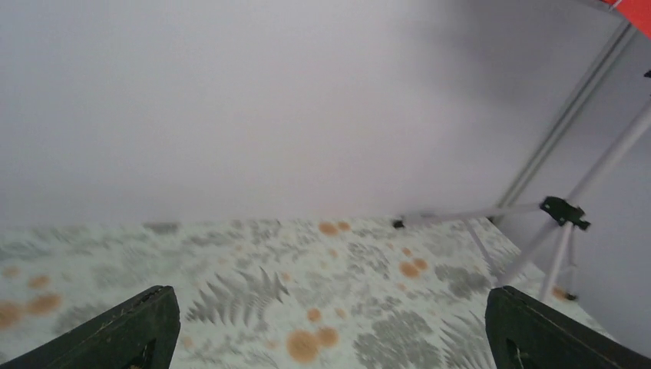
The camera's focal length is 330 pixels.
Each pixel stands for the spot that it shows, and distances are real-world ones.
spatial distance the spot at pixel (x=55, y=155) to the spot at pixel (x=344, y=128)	42.9 centimetres.
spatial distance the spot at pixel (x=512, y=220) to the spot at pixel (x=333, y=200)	54.2 centimetres.
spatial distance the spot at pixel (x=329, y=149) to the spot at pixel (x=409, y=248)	28.4 centimetres.
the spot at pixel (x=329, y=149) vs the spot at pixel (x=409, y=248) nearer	The spot at pixel (x=329, y=149).
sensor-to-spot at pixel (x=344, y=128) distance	59.1 centimetres.
